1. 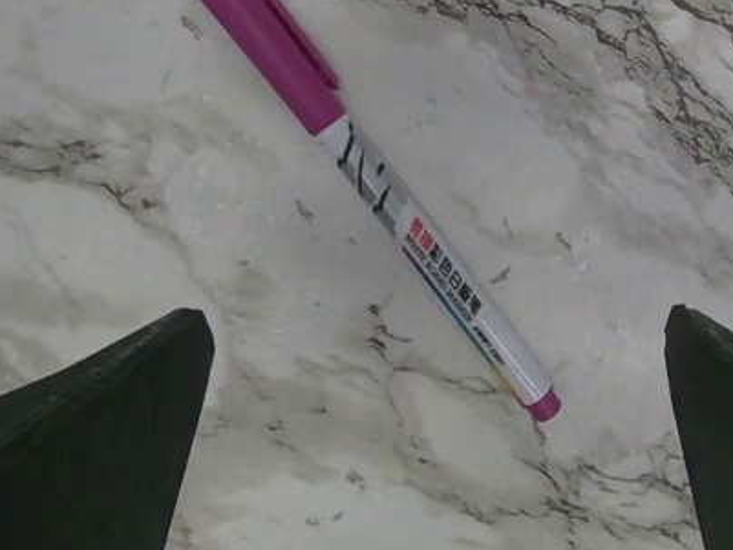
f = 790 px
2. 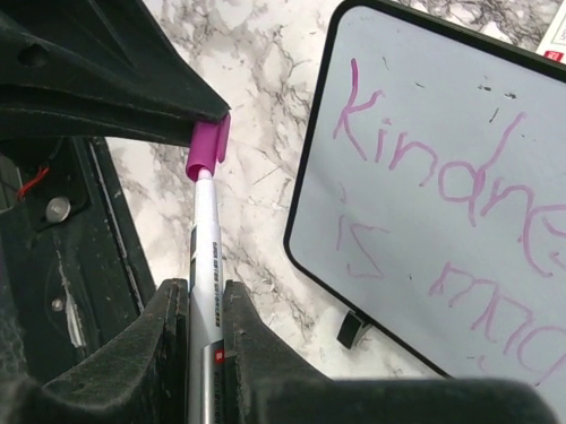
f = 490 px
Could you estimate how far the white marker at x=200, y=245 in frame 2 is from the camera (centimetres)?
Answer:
15 cm
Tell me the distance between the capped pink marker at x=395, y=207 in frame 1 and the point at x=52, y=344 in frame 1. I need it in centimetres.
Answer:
11 cm
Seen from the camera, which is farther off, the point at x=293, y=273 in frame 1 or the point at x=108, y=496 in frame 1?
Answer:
the point at x=293, y=273 in frame 1
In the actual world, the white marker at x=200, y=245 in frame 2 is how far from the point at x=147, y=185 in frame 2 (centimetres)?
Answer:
35 cm
